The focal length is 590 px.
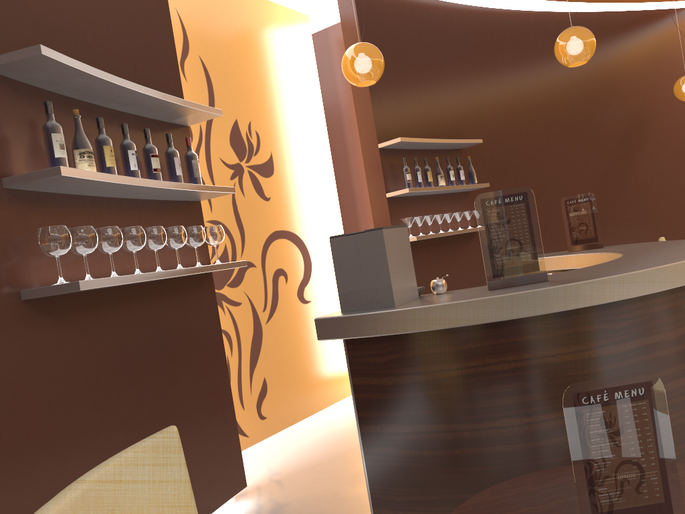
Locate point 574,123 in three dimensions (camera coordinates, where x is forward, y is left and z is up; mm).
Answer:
(7040, -2751, 1584)

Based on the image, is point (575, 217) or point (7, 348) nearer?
point (7, 348)

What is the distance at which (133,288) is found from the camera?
2863 millimetres

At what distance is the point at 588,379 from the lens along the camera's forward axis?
234 centimetres

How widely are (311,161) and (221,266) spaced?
2763 millimetres

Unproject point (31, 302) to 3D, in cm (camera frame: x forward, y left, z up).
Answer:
(224, 118, -17)

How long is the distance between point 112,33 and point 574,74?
5776 millimetres

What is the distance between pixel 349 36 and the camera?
17.6 feet

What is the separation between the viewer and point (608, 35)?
7.31 metres

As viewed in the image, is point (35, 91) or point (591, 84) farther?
point (591, 84)

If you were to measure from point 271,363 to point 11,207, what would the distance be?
2961mm

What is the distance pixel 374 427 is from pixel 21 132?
1859 mm

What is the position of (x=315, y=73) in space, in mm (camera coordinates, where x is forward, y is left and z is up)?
(5969, 273, 1848)

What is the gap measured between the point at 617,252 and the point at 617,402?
2.62m

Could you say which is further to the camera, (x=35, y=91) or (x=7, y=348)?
(x=35, y=91)

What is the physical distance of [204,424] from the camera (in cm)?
322

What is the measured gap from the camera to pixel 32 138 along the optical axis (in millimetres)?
2389

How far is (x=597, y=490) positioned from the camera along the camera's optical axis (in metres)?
1.21

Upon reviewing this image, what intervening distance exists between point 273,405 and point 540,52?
5025mm

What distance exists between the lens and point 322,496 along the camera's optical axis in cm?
342

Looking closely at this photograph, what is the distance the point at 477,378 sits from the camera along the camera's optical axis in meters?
2.35

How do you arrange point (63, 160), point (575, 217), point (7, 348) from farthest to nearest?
point (575, 217)
point (63, 160)
point (7, 348)

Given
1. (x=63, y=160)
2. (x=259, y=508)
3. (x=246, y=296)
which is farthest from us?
(x=246, y=296)
